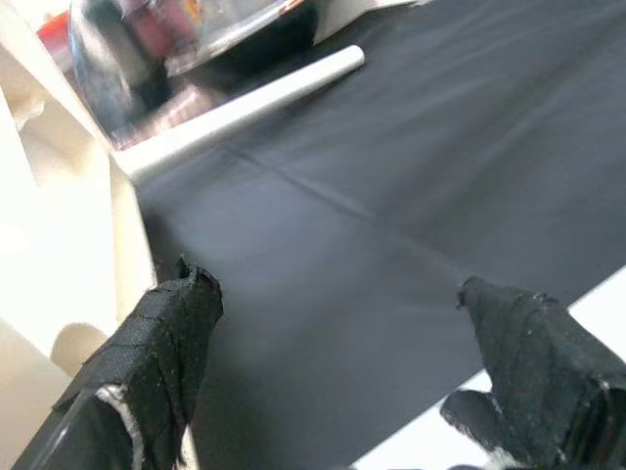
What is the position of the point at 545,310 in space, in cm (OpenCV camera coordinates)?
(4.6, 1.5, 8.0)

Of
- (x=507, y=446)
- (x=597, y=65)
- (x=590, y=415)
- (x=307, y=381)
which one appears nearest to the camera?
(x=590, y=415)

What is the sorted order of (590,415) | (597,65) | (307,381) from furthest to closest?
(597,65) > (307,381) > (590,415)

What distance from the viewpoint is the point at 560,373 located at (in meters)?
0.070

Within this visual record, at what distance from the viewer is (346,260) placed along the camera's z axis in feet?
0.997

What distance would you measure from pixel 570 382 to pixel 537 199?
209 mm

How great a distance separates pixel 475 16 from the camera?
50.2cm

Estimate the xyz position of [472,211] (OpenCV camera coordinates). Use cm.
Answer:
(10.6, -1.6, 27.1)

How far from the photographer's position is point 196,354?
0.087 metres

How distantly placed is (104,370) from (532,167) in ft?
0.933

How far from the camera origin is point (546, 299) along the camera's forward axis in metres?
0.084

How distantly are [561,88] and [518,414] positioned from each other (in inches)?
12.77

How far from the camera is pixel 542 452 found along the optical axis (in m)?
0.073

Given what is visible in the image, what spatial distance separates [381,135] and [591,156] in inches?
7.56

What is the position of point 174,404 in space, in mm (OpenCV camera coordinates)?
(-26, 32, 74)

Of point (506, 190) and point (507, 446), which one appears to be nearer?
point (507, 446)

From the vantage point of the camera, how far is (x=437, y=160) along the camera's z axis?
335 mm

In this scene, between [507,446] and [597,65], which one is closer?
[507,446]

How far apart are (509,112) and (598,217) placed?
151 millimetres

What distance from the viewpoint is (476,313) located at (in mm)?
101

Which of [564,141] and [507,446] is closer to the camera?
[507,446]

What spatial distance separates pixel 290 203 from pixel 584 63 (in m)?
0.278

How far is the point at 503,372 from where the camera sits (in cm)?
8.7
